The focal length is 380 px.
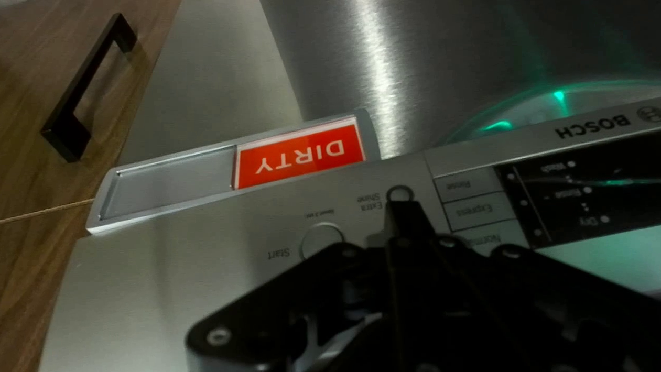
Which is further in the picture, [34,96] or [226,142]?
[34,96]

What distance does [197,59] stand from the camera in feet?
1.171

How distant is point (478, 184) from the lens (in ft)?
0.603

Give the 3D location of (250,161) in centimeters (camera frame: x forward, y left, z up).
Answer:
(23.6, 4.9, 1.5)

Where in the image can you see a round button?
[400, 193]

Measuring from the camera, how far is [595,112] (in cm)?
19.7

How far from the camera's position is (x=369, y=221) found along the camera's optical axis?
184 millimetres

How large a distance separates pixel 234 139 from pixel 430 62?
6.01 inches

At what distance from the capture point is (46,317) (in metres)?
0.222

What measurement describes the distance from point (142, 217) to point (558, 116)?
245 mm

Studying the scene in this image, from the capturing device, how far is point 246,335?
0.279 feet

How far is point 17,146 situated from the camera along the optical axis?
14.08 inches

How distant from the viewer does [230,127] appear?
10.88 inches

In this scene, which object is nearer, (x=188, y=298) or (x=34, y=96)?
(x=188, y=298)

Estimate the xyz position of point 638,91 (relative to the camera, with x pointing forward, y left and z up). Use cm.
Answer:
(22.3, -17.8, 5.4)

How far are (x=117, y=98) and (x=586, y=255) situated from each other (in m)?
0.402

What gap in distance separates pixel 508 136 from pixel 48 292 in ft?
0.917

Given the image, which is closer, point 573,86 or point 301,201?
point 301,201
